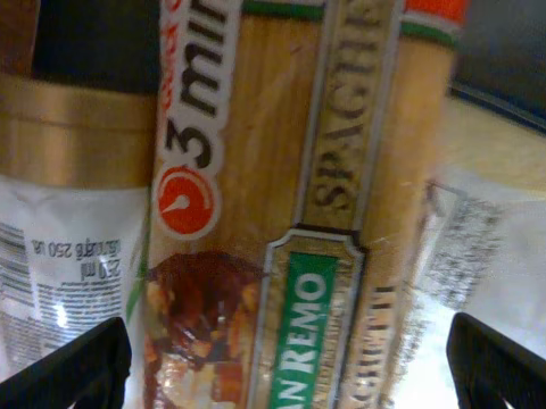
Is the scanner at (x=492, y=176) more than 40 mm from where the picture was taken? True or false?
Not in the image
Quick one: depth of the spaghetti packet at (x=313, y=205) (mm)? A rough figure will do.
Around 89 mm
